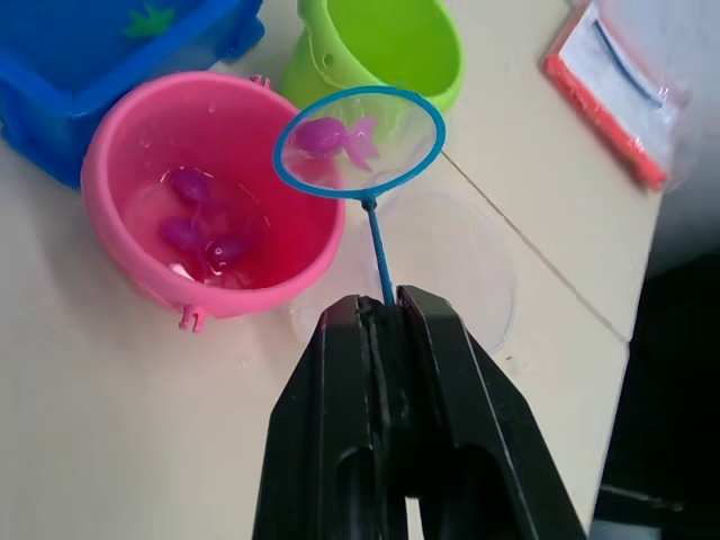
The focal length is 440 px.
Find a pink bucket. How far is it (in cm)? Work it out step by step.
Position in the image: (125, 158)
Edges: (149, 82), (268, 309)
Apparent size = √((268 − 149)² + (309 − 82)²) = 256 px
Physical size ≈ 10.8 cm
Depth = focal length × physical size ÷ apparent size = 440 × 10.8 ÷ 256 = 18.6 cm
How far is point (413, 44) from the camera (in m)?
0.293
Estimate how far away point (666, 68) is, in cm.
62.6
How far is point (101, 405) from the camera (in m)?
0.213
